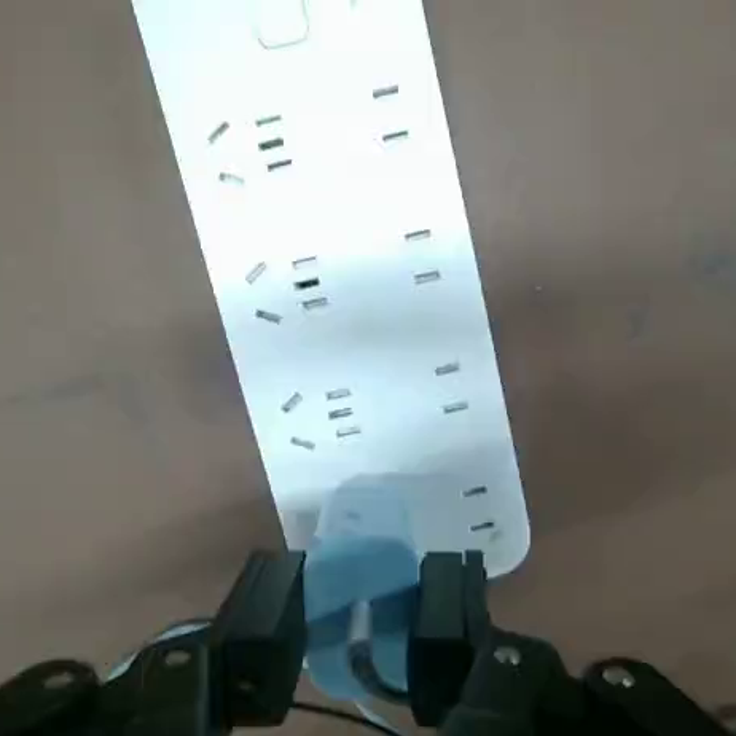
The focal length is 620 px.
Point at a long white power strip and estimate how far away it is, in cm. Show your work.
Position in the image: (305, 110)
Endpoints: (220, 307), (474, 254)
Size in the image = sqrt((474 - 220)^2 + (307 - 254)^2) = 259 px
Real size ≈ 8.0 cm
Distance from the camera = focal length * real size / size in the image = 620 * 8.0 / 259 = 19.2 cm
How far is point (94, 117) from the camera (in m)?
0.199
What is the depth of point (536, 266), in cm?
21.0
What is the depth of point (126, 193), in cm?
20.4
